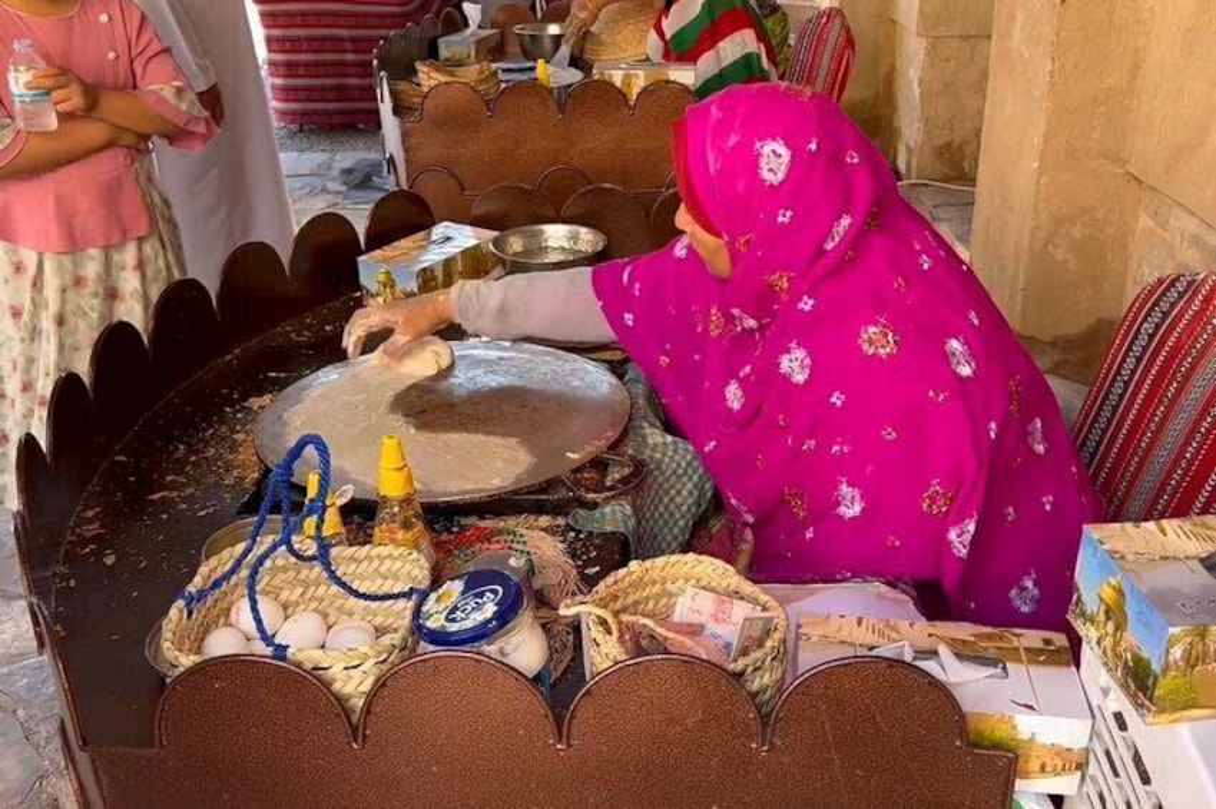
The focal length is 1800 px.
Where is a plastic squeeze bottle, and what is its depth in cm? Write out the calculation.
Position in the image: (400, 503)
Opposite edges: (385, 436), (430, 563)
Apparent size = √((430 − 385)² + (563 − 436)²) = 135 px
Physical size ≈ 15.0 cm
Depth = focal length × physical size ÷ apparent size = 1800 × 15.0 ÷ 135 = 200.0 cm
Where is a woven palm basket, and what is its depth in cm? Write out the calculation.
Position in the image: (321, 600)
Opposite edges: (169, 612), (410, 609)
Apparent size = √((410 − 169)² + (612 − 609)²) = 241 px
Physical size ≈ 25.4 cm
Depth = focal length × physical size ÷ apparent size = 1800 × 25.4 ÷ 241 = 189.7 cm
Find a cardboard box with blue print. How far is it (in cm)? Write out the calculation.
Position in the image: (981, 685)
Opposite edges: (804, 616), (1090, 733)
Apparent size = √((1090 − 804)² + (733 − 616)²) = 309 px
Physical size ≈ 30.4 cm
Depth = focal length × physical size ÷ apparent size = 1800 × 30.4 ÷ 309 = 177.1 cm
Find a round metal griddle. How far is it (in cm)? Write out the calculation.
Position in the image: (454, 421)
Opposite edges: (254, 430), (626, 413)
Apparent size = √((626 − 254)² + (430 − 413)²) = 372 px
Physical size ≈ 47.9 cm
Depth = focal length × physical size ÷ apparent size = 1800 × 47.9 ÷ 372 = 231.8 cm
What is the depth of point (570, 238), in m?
3.023
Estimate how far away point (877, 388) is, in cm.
215.8
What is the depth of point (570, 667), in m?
1.906
